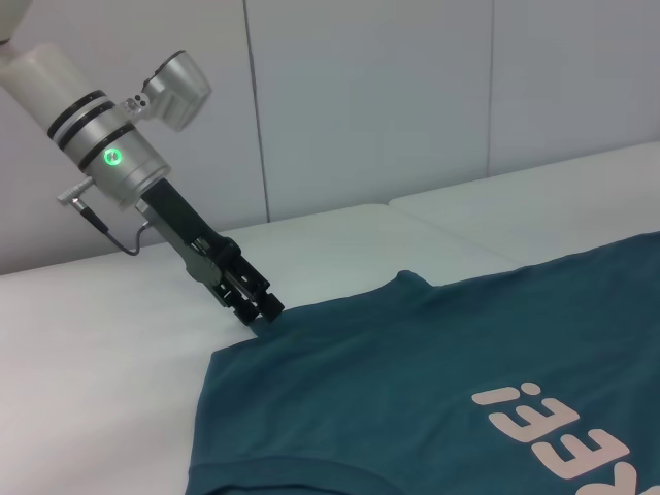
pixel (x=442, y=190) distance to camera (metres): 0.99
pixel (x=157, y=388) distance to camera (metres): 0.50
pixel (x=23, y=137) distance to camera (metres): 0.76
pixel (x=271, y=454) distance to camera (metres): 0.40
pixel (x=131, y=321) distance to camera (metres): 0.62
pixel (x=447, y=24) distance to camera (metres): 0.93
